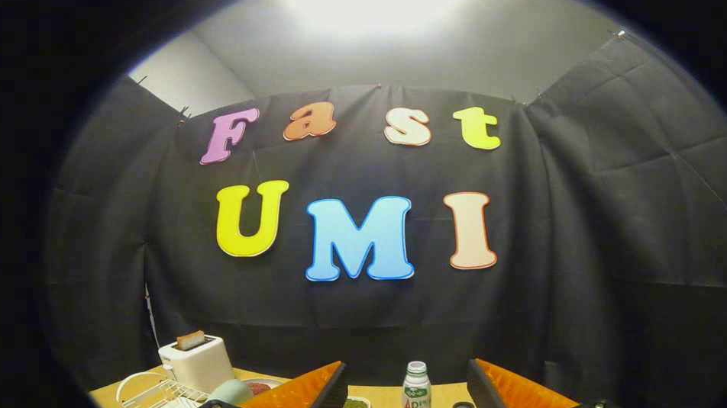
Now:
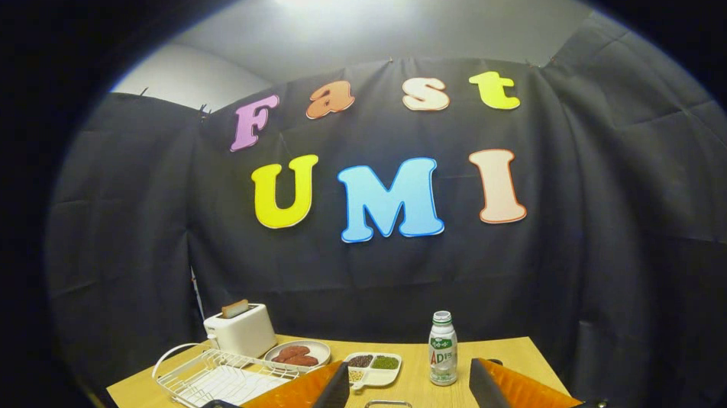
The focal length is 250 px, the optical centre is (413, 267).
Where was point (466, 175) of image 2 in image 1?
[440, 218]
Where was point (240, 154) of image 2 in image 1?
[209, 168]
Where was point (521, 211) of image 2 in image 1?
[492, 258]
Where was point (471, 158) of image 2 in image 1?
[446, 200]
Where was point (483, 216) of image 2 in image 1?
[454, 261]
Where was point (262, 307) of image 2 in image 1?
[219, 341]
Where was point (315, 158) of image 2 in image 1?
[286, 184]
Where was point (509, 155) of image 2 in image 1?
[484, 198]
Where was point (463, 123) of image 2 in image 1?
[442, 162]
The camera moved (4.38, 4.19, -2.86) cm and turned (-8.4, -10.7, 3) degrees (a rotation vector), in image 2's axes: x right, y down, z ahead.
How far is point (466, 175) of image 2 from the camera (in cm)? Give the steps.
In image 1: (440, 218)
Lens distortion: too large to triangulate
Depth ≈ 77.5 cm
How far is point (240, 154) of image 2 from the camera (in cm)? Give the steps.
In image 1: (209, 168)
Lens distortion: too large to triangulate
Depth ≈ 78.2 cm
